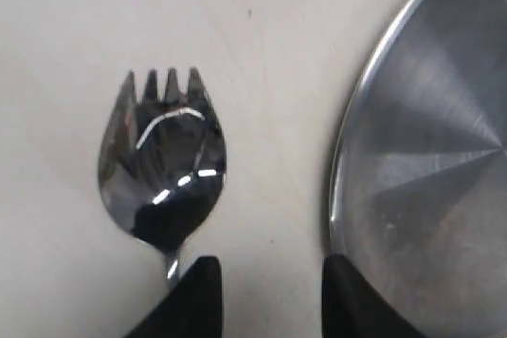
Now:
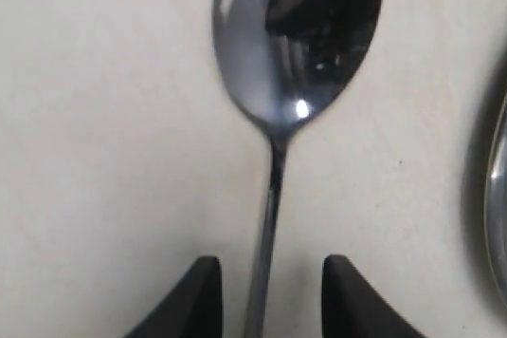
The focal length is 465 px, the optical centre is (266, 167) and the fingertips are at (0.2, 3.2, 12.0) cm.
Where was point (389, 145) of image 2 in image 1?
[260, 232]
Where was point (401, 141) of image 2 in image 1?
[268, 227]
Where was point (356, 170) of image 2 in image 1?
[238, 255]
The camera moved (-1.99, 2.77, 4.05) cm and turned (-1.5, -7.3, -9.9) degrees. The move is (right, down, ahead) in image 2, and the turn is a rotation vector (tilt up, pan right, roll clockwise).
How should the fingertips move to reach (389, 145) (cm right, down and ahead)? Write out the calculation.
Same point in image 1: (260, 232)
Lens distortion: small
Without the rotation = (260, 232) rotated by (1.5, 7.3, 9.9) degrees = (309, 223)
Parallax in x = 309 - 389 = -80 px
Pixels from centre = 309 - 266 = 43 px
Depth = (focal length · move right - pixels from centre · move ahead) / parallax = (465 · (-1.99) - 43 · 4.05) / (-80) = (-925.35 - 174.15) / (-80) = -1099.5 / (-80) = 13.7 cm
Right of the camera = (x - centre x) · depth / focal length = (389 - 266) · 13.7 / 465 = 3.6 cm
Down from the camera = (y - centre y) · depth / focal length = (145 - 167) · 13.7 / 465 = -0.6 cm
From the fingertips = (right, down, depth) - fingertips = (3.6, -0.6, 13.7) - (0.2, 3.2, 12.0) = (3.4, -3.8, 1.7) cm
Would the fingertips close on that exact spot? no
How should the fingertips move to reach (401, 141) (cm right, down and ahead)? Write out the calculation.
Same point in image 1: (268, 227)
Lens distortion: small
Without the rotation = (268, 227) rotated by (1.5, 7.3, 9.9) degrees = (318, 220)
Parallax in x = 318 - 401 = -83 px
Pixels from centre = 318 - 266 = 52 px
Depth = (focal length · move right - pixels from centre · move ahead) / parallax = (465 · (-1.99) - 52 · 4.05) / (-83) = (-925.35 - 210.6) / (-83) = -1135.95 / (-83) = 13.7 cm
Right of the camera = (x - centre x) · depth / focal length = (401 - 266) · 13.7 / 465 = 4.0 cm
Down from the camera = (y - centre y) · depth / focal length = (141 - 167) · 13.7 / 465 = -0.8 cm
From the fingertips = (right, down, depth) - fingertips = (4.0, -0.8, 13.7) - (0.2, 3.2, 12.0) = (3.8, -4.0, 1.7) cm
Would the fingertips close on that exact spot? no
